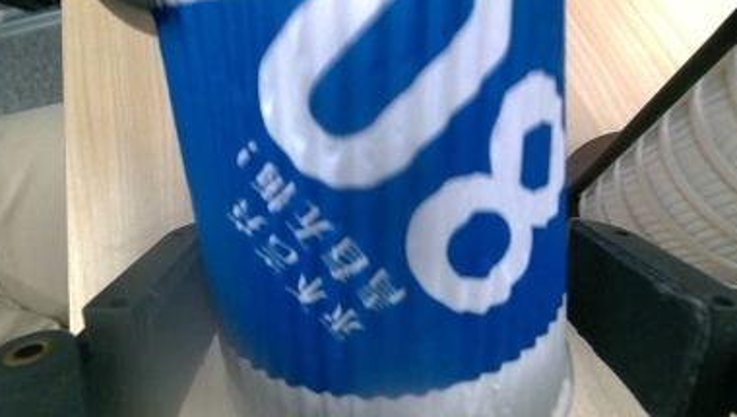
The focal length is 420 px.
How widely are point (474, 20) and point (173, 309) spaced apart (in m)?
0.056

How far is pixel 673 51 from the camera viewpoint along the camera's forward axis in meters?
0.258

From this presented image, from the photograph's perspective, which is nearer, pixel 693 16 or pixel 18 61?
pixel 693 16

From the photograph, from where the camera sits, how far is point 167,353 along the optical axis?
6.0cm

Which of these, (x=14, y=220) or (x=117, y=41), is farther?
(x=14, y=220)

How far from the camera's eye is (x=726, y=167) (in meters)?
0.125

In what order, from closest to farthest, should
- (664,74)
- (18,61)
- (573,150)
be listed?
(573,150)
(664,74)
(18,61)

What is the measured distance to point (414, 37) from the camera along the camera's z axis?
4.2 centimetres

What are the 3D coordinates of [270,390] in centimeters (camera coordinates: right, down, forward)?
(-1.4, 2.7, 6.1)

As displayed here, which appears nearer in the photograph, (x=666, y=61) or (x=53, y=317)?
(x=666, y=61)

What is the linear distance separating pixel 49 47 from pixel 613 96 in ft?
3.884

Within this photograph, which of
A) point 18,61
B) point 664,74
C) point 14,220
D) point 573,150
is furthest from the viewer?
point 18,61

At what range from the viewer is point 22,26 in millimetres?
983

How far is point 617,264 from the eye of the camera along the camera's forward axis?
0.069 m

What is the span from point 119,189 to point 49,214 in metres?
0.151

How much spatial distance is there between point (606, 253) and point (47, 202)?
0.380m

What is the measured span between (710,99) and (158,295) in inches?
6.11

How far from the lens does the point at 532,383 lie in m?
0.061

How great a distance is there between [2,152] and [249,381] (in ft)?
1.235

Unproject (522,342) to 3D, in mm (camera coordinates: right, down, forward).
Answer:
(21, 18, 57)

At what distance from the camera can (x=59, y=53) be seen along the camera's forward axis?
0.953 meters

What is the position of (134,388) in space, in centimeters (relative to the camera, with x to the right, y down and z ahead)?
(-3.2, 2.5, 5.6)

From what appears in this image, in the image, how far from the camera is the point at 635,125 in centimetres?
15.4
